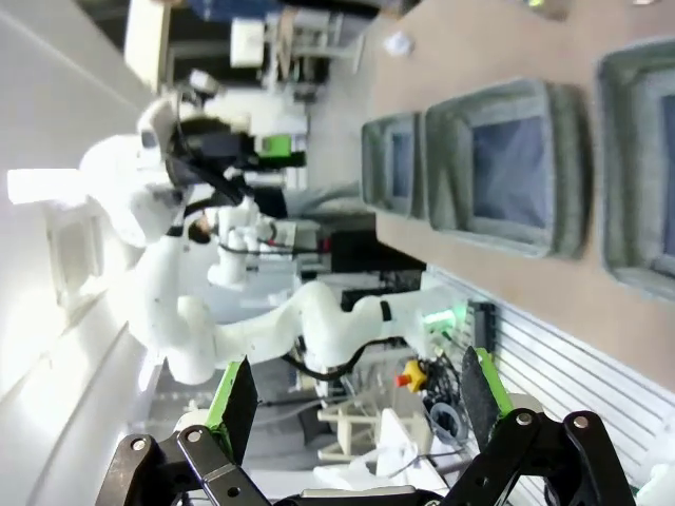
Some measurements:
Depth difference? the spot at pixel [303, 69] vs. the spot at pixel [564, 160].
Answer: roughly 4.43 meters
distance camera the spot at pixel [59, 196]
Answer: roughly 2.37 meters
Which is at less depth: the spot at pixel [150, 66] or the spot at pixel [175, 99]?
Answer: the spot at pixel [175, 99]
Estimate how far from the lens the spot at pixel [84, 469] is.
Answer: roughly 2.06 meters
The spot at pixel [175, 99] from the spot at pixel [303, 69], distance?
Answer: roughly 4.98 meters
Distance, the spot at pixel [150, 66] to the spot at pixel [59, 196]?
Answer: roughly 3.63 meters
